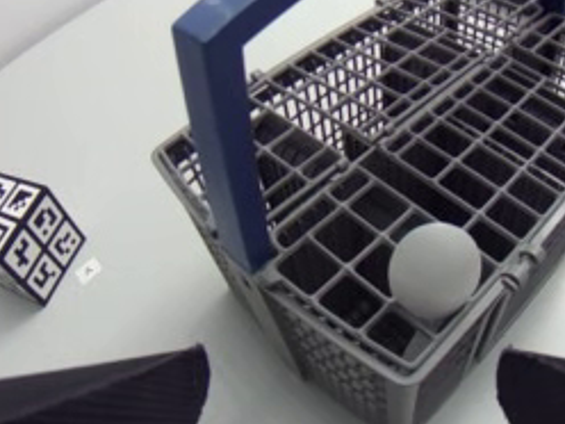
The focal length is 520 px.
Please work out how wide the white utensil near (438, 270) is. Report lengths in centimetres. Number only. 2.9
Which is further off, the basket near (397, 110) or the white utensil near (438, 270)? basket
